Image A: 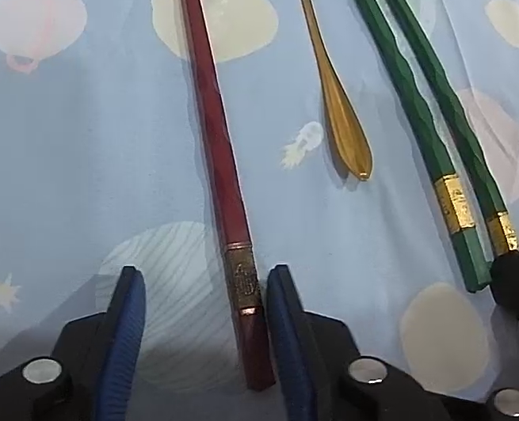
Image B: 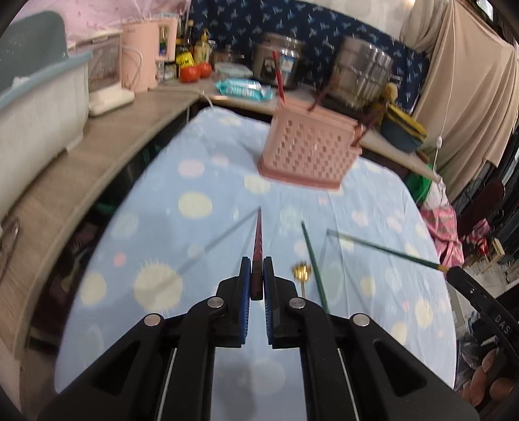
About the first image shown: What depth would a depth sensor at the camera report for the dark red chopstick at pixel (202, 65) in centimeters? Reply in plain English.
Seen from the camera, the dark red chopstick at pixel (202, 65) lies at a depth of 15.3 centimeters.

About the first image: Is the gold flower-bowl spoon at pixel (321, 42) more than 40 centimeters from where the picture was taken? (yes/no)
no

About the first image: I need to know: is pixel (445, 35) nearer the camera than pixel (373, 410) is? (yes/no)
no

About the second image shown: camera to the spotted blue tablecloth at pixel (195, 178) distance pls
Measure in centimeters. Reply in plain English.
Judging by eye, the spotted blue tablecloth at pixel (195, 178) is 33.9 centimeters from the camera.

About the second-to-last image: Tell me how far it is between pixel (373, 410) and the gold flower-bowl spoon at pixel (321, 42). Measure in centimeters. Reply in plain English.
The distance from pixel (373, 410) to the gold flower-bowl spoon at pixel (321, 42) is 13.6 centimeters.

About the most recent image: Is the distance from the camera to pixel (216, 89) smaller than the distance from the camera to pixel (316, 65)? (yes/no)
yes

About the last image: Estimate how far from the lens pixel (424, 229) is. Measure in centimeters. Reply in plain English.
From the lens, pixel (424, 229) is about 43.6 centimeters away.

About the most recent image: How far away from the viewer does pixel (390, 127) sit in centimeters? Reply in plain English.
From the lens, pixel (390, 127) is about 71.1 centimeters away.

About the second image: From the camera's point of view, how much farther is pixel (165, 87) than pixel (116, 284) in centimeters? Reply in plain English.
The depth of pixel (165, 87) exceeds that of pixel (116, 284) by 33.4 centimeters.

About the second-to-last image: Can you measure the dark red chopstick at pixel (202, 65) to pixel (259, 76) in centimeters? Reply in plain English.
The real-world distance between the dark red chopstick at pixel (202, 65) and pixel (259, 76) is approximately 1.9 centimeters.

